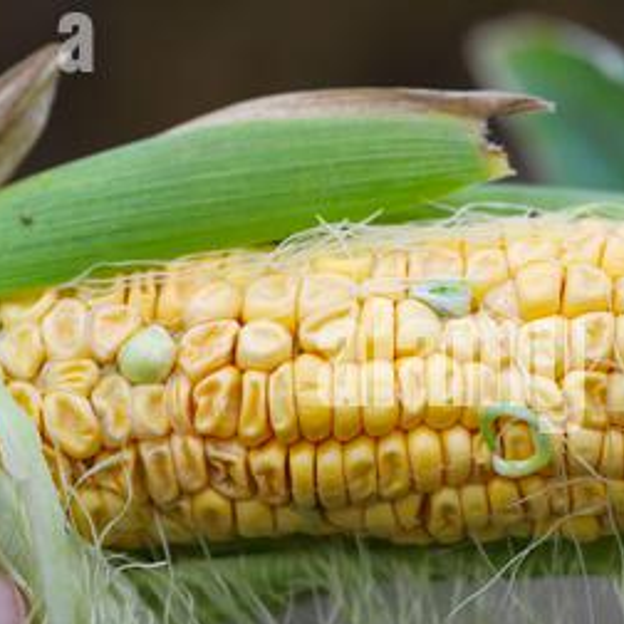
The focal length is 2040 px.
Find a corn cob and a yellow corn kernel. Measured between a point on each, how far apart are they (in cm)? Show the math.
Corn cob: pixel (451, 385), depth ≈ 28.8 cm
Yellow corn kernel: pixel (313, 397), depth ≈ 28.9 cm
Offset across the image ≈ 2.0 cm
Depth offset = 28.9 - 28.8 = 0.1 cm
Straight-line distance = sqrt(offset across the image^2 + depth offset^2) = sqrt(2.0^2 + 0.1^2) = 2.0 cm
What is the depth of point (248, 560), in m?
0.319
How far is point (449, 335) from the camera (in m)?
0.291
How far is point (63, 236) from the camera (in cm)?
30.3
